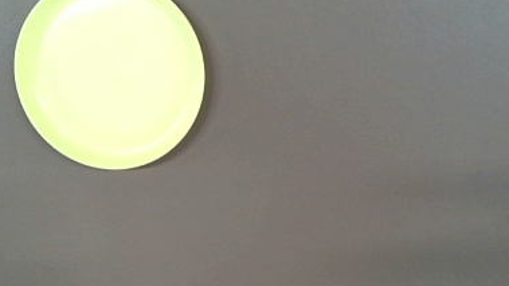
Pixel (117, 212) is 0.0 inches above the tabletop.
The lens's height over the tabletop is 20.9 inches.
